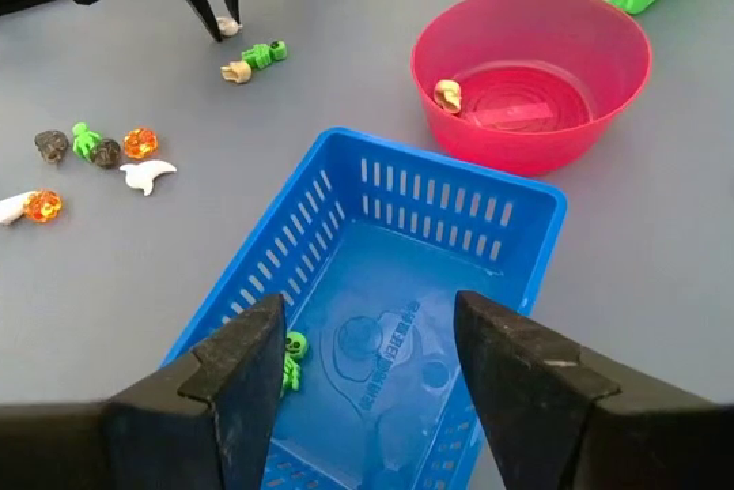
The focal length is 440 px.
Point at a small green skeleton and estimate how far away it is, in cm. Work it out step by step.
Position in the image: (296, 342)
Opposite edges: (292, 389), (297, 332)
Span in pixels = sqrt((297 - 292)^2 + (389 - 332)^2) = 57 px
Physical span: about 2.6 cm
Depth = focal length * physical span / span in pixels = 440 * 2.6 / 57 = 20.1 cm
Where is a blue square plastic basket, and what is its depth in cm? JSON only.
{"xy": [397, 226], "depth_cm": 24.0}
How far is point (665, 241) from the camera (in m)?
0.215
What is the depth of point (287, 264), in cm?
21.4
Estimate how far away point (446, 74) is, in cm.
28.4
